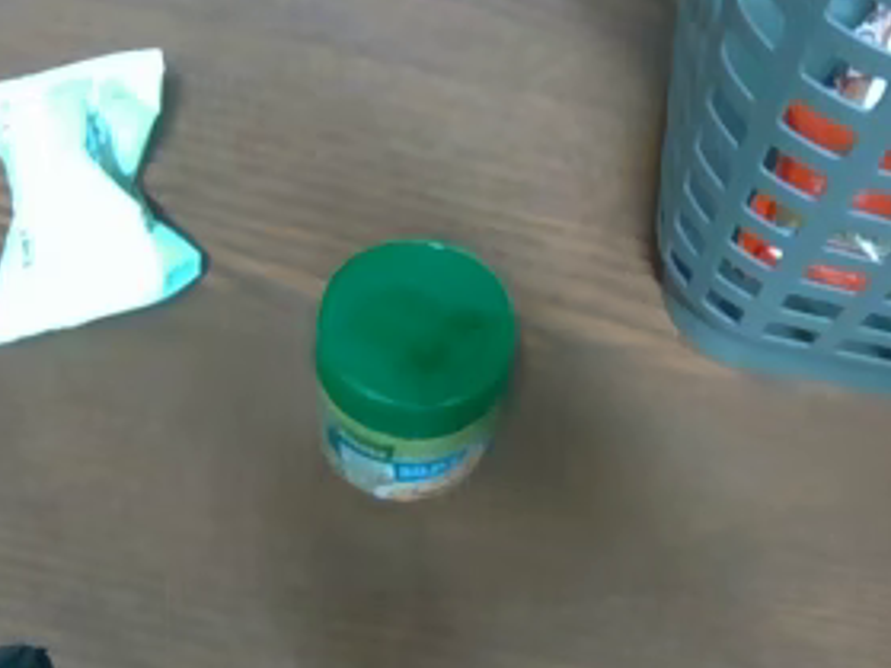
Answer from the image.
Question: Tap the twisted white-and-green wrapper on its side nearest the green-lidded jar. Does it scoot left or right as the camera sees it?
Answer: left

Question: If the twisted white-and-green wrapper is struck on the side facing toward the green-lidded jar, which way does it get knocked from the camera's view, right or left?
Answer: left

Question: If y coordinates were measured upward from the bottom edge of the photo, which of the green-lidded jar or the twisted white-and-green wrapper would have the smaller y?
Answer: the green-lidded jar

